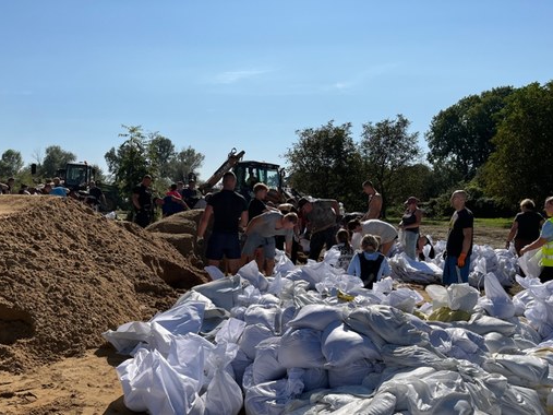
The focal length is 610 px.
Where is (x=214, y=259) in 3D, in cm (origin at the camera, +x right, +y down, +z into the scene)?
(-70, 58, 690)

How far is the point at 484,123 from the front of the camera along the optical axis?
5775cm

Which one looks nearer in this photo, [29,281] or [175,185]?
[29,281]

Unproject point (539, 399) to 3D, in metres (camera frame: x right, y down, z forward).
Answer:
(1.52, 1.10, 3.57)

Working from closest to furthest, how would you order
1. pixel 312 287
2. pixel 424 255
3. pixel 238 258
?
pixel 312 287 < pixel 238 258 < pixel 424 255

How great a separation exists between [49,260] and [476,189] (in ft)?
108

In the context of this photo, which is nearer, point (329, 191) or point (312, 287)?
point (312, 287)

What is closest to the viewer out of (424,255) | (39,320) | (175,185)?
(39,320)

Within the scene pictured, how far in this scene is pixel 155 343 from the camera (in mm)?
4274

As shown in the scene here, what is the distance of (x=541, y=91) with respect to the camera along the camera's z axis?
2555cm

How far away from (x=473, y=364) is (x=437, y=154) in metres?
60.1

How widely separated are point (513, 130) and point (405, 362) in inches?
952

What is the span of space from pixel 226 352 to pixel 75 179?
62.2 ft

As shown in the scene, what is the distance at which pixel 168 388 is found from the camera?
3.50 meters

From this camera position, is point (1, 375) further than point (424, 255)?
No

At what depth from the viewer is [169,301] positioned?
6.32 m

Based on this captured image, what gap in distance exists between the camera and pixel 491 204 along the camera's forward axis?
32.6 metres

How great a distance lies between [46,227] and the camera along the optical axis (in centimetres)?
596

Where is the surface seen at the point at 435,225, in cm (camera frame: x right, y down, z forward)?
(670, 76, 2593)

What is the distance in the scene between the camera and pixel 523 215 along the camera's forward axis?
8.59m

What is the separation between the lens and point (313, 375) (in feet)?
12.1

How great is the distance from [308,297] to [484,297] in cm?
181

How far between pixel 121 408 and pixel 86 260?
8.10 ft
